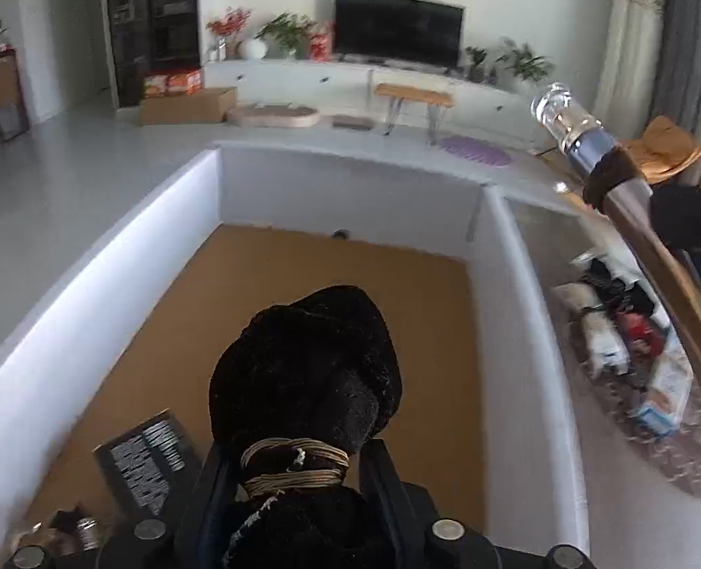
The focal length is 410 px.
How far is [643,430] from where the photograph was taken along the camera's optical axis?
30.5 cm

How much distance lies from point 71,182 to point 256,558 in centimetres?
263.4

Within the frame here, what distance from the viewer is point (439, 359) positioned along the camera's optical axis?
339 millimetres

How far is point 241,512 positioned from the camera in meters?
0.088

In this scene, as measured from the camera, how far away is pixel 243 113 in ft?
8.540

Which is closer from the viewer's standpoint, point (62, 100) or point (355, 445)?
point (355, 445)

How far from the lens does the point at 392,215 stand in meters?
0.456

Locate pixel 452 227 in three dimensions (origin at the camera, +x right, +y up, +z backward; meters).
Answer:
(0.115, 0.066, -0.454)

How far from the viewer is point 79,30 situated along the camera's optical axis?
9.861 ft

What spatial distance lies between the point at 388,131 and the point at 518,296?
258.1 cm

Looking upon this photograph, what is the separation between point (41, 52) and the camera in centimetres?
271.2

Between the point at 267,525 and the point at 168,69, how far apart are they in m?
3.446

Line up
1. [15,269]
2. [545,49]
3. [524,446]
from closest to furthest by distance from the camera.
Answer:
[524,446] < [15,269] < [545,49]

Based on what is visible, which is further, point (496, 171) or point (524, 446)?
point (496, 171)

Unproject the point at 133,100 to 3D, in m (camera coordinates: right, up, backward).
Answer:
(-1.710, 1.607, -2.860)

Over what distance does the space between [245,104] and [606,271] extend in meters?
2.895

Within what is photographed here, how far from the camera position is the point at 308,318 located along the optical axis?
4.84 inches

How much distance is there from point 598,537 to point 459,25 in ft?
10.030

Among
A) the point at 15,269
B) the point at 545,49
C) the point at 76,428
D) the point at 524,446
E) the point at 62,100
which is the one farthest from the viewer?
the point at 62,100

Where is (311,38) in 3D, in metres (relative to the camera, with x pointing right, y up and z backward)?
(-0.207, 1.765, -2.564)

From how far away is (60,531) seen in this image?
0.170 m

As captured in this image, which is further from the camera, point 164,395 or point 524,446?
point 164,395

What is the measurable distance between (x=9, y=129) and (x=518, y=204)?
167.25 inches
